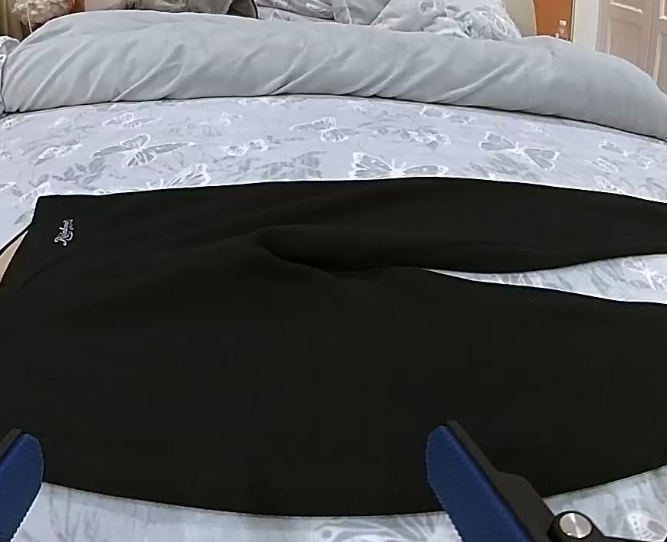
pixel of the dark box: Not found
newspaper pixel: Not in frame
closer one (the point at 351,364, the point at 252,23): The point at 351,364
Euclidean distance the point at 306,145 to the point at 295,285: 334 millimetres
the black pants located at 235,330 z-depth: 328 millimetres
